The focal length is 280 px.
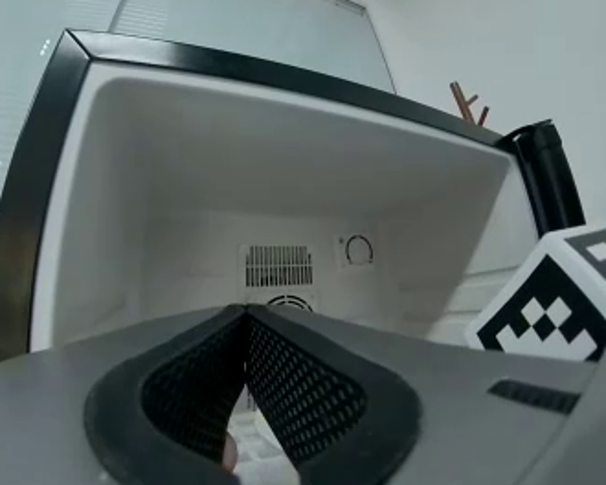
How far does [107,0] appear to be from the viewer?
1.608ft

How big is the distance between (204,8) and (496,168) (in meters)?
0.939

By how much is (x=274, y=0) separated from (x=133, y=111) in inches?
43.04

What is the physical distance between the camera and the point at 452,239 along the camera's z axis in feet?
1.069

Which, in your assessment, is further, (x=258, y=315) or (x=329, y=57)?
(x=329, y=57)

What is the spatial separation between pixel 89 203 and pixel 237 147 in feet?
0.323

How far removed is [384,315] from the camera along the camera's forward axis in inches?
15.83

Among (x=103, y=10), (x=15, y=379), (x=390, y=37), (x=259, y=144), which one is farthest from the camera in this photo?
(x=390, y=37)

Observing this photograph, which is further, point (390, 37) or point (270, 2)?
point (390, 37)

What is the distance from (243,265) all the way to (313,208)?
0.105m

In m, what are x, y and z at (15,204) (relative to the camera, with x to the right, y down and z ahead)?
(-0.106, -0.007, 0.070)

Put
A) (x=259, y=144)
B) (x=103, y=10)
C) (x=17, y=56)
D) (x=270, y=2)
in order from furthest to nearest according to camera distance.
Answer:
(x=270, y=2) → (x=103, y=10) → (x=17, y=56) → (x=259, y=144)

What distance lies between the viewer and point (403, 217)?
1.260ft

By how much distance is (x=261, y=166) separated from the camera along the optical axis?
0.201 metres

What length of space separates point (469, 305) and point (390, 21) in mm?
1407

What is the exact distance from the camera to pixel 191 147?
0.525 feet

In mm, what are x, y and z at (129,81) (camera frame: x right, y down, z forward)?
(-79, -72, 96)

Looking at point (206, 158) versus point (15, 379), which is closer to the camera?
point (15, 379)

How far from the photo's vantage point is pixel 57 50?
0.251ft

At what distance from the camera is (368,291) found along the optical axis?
1.302 feet

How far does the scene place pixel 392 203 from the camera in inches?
13.44

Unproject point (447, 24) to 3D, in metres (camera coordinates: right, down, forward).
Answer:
(0.719, -0.927, 0.985)

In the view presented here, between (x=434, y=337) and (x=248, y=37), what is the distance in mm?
913
